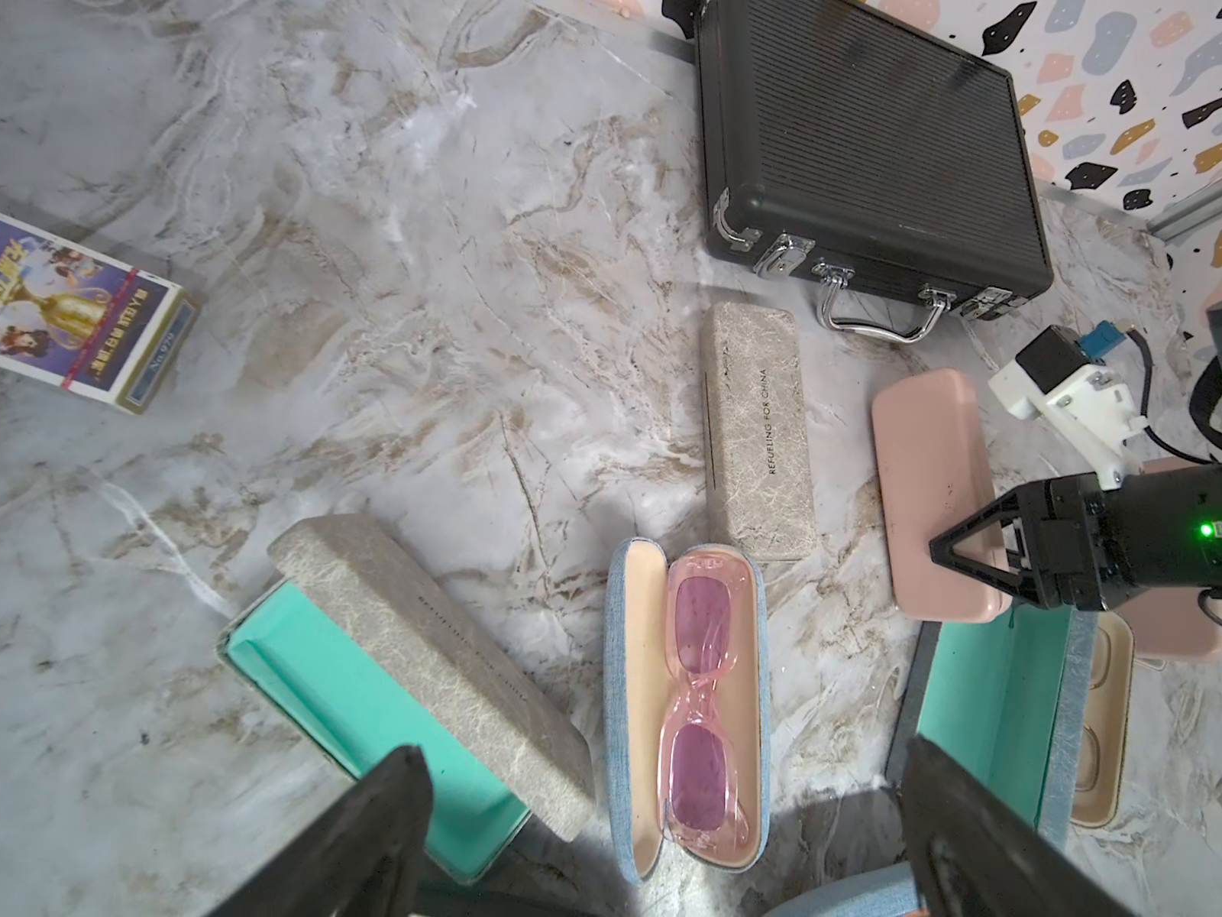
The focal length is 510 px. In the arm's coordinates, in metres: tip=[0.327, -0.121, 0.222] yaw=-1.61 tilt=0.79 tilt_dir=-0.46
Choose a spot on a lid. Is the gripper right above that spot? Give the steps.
Lid: at (629, 730)
Where the gripper would land: (519, 662)
Error right in the picture: about 0.048 m
Error up in the picture: about -0.028 m
Picture right, in the arm's axes = (cos(yaw), sin(yaw)) = (cos(-1.61), sin(-1.61)) = (-0.039, -0.999)
Picture up, in the arm's axes = (-sin(yaw), cos(yaw)) = (0.999, -0.039)
Move = error right * picture right + error up * picture up = 0.048 * (-0.039, -0.999) + (-0.028) * (0.999, -0.039) = (-0.030, -0.047) m
Target = tip + move = (0.327, -0.121) + (-0.030, -0.047) = (0.297, -0.168) m
Distance to move = sqrt((-0.030)^2 + (-0.047)^2) = 0.056 m
Lined up (within 0.02 m)? 0.056 >= 0.02, so no
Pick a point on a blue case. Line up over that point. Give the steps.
Blue case: at (629, 587)
Where the gripper would land: (519, 662)
Error right in the picture: about 0.051 m
Error up in the picture: about 0.037 m
Picture right, in the arm's axes = (cos(yaw), sin(yaw)) = (cos(-1.61), sin(-1.61)) = (-0.039, -0.999)
Picture up, in the arm's axes = (-sin(yaw), cos(yaw)) = (0.999, -0.039)
Move = error right * picture right + error up * picture up = 0.051 * (-0.039, -0.999) + 0.037 * (0.999, -0.039) = (0.035, -0.052) m
Target = tip + move = (0.327, -0.121) + (0.035, -0.052) = (0.362, -0.173) m
Distance to move = sqrt(0.035^2 + (-0.052)^2) = 0.063 m
Lined up already (within 0.02 m)? 0.063 >= 0.02, so no
